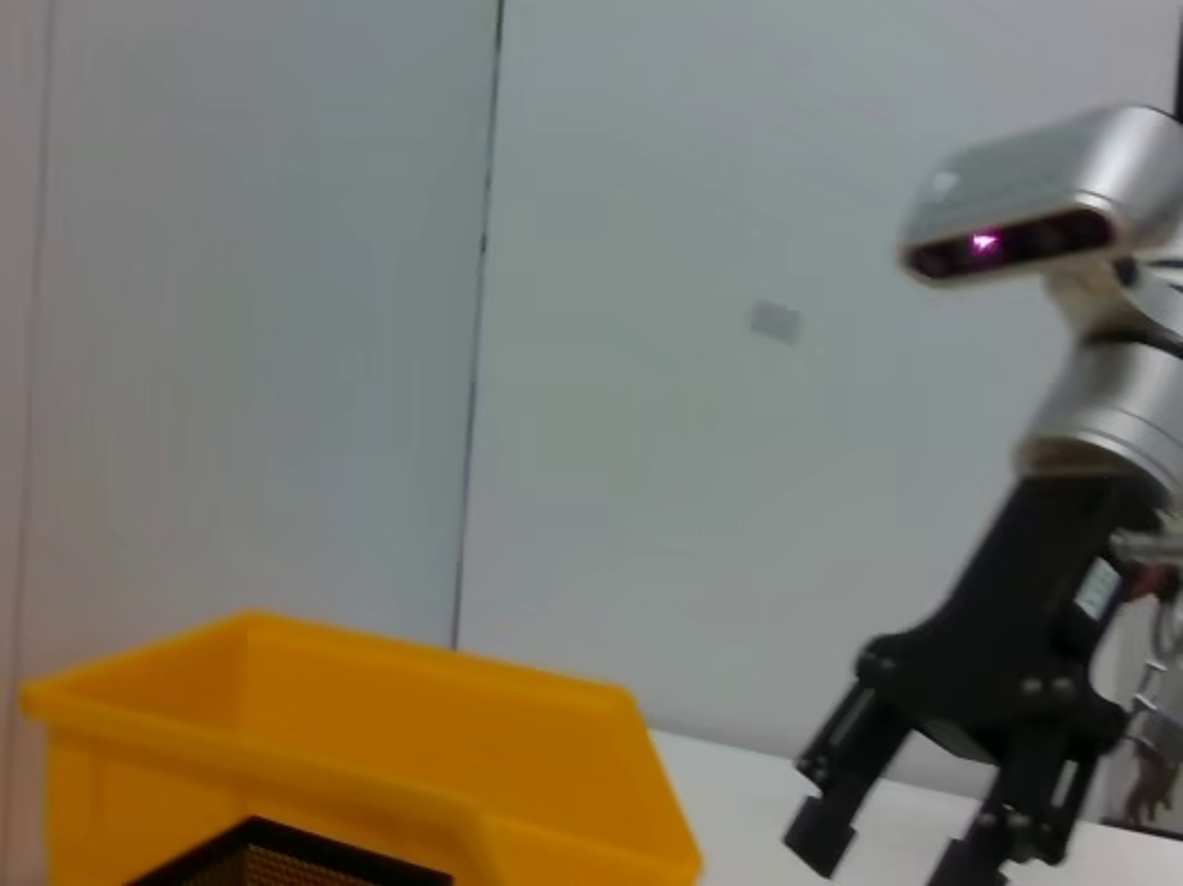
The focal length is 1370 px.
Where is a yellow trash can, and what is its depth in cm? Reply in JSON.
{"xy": [255, 749], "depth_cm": 45.5}
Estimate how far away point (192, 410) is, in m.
0.642
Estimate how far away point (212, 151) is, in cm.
63.8
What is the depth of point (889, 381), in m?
0.821
